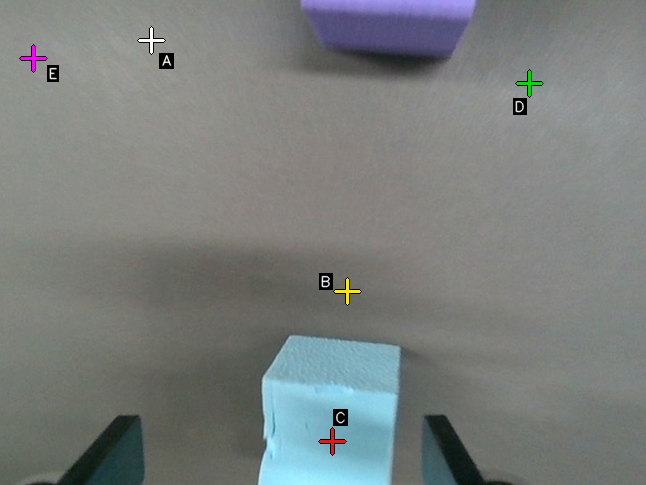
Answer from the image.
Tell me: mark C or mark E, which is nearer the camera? mark C
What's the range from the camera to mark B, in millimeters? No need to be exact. 250mm
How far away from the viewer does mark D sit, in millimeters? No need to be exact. 226mm
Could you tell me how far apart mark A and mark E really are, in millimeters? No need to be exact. 70mm
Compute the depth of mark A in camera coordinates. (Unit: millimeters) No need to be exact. 247mm
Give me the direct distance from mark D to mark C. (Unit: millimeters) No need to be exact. 183mm
